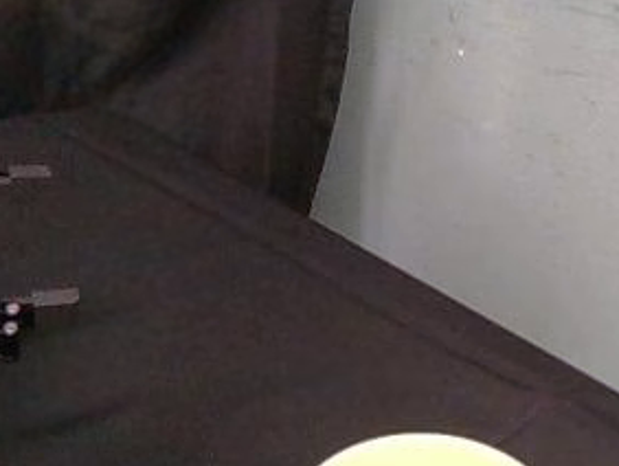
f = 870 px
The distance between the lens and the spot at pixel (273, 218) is 0.67 m.
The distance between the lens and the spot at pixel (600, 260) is 0.79 m.
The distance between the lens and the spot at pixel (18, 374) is 0.48 m.
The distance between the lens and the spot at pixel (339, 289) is 0.58 m.
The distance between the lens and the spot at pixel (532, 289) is 0.87 m.
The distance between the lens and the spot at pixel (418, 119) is 0.95 m.
